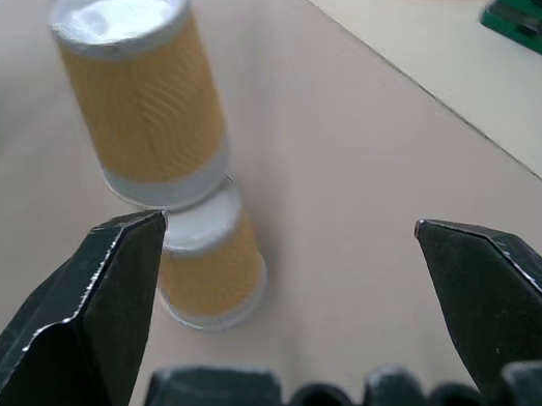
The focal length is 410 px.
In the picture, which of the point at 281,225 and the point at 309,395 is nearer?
the point at 309,395

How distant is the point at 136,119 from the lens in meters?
0.150

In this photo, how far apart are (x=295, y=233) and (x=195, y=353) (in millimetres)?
100

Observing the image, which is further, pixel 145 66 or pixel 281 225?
pixel 281 225

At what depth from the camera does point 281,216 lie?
287mm

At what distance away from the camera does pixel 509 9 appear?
392 millimetres

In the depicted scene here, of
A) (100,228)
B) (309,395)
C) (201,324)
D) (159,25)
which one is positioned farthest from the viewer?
(201,324)

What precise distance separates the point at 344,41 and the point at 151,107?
0.321 m

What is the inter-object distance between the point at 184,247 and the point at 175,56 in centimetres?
8.3

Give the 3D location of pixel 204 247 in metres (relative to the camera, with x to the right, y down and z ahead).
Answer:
(-0.030, 0.020, 0.186)

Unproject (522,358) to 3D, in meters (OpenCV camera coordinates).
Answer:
(0.041, 0.025, 0.066)

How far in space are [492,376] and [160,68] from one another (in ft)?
0.427

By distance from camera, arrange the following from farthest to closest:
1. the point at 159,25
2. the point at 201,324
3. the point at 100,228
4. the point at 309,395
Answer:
the point at 201,324, the point at 159,25, the point at 100,228, the point at 309,395

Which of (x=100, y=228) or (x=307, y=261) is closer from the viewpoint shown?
(x=100, y=228)

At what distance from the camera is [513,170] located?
30.8cm

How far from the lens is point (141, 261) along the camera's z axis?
0.081 m

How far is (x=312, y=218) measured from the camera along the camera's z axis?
28.6cm

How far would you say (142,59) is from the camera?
13.7 centimetres

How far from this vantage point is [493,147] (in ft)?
1.057

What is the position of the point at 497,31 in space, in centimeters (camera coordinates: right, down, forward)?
(23.0, -17.4, 41.3)

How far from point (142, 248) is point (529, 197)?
0.298 meters

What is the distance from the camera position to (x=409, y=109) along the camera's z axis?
353 millimetres

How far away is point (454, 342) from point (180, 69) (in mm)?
122
